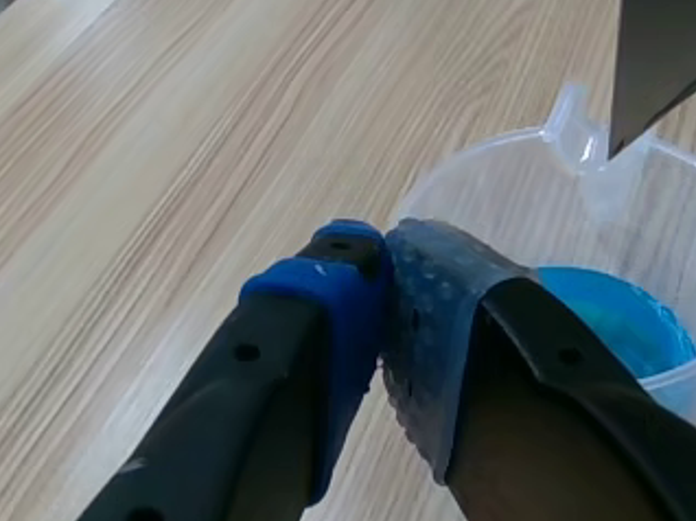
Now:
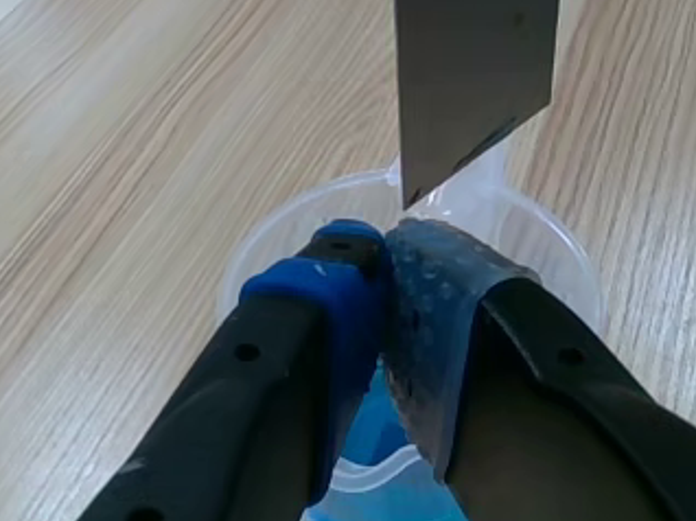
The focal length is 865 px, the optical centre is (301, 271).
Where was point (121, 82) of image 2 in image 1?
[242, 51]
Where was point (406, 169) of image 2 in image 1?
[615, 115]
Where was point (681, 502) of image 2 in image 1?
on the gripper
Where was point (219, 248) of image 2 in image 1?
[352, 210]
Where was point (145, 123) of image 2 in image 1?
[269, 91]
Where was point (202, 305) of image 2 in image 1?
hidden
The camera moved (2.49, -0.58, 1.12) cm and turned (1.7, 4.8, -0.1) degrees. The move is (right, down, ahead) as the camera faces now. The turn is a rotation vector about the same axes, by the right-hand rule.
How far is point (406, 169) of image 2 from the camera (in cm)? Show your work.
Match in image 1: (615, 115)
Lens distortion: small
With the camera's turn undone = (615, 115) rotated by (-1.7, -4.8, 0.1) degrees = (534, 146)
Disparity in x = 534 - 406 = 128 px
Pixels from centre = 534 - 301 = 233 px
Depth = (focal length × move right - pixels from centre × move ahead) / disparity = (865 × 2.49 - 233 × 1.12) / 128 = (2153.85 - 260.96) / 128 = 1892.89 / 128 = 14.8 cm
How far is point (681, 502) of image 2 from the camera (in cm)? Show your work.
Match in image 1: it moves with the camera, so can't triangulate
Depth ≈ 7.0 cm
